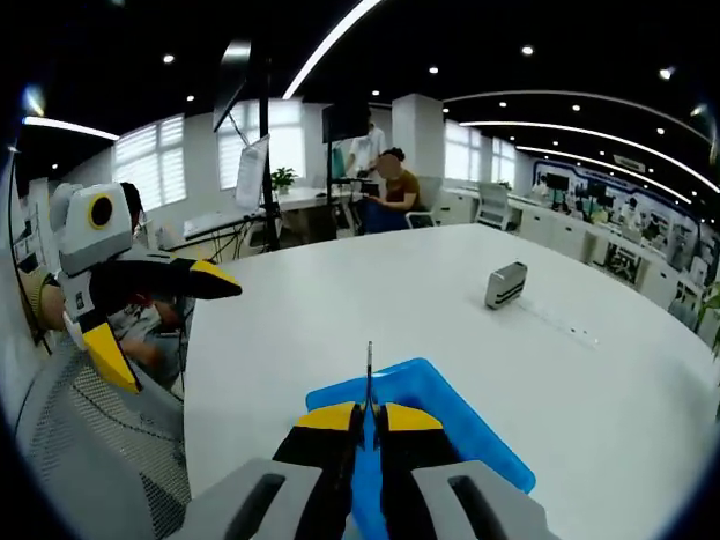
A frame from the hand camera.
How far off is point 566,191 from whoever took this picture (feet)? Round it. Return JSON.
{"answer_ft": 11}

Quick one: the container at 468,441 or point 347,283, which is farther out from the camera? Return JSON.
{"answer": "point 347,283"}

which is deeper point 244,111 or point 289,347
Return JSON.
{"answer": "point 244,111"}

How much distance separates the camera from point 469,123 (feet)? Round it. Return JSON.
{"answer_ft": 14}

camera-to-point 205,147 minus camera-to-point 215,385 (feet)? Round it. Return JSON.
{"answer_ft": 9}

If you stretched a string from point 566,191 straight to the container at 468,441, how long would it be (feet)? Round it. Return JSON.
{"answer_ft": 17}

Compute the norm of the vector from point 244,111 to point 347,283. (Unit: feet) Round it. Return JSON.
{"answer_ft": 14}

